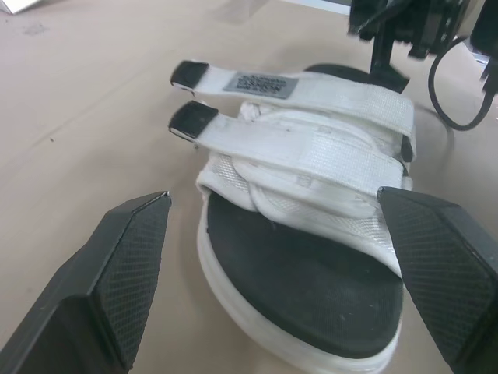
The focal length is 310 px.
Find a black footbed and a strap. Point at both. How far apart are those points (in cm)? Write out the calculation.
Black footbed: pixel (324, 291), depth ≈ 11.9 cm
Strap: pixel (322, 156), depth ≈ 13.6 cm
Offset across the image ≈ 5.5 cm
Depth offset = 13.6 − 11.9 = 1.7 cm
Straight-line distance = √(offset across the image² + depth offset²) = √(5.5² + 1.7²) = 5.8 cm
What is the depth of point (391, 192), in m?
0.095
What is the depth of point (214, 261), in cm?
13.1
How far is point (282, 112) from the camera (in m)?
0.159
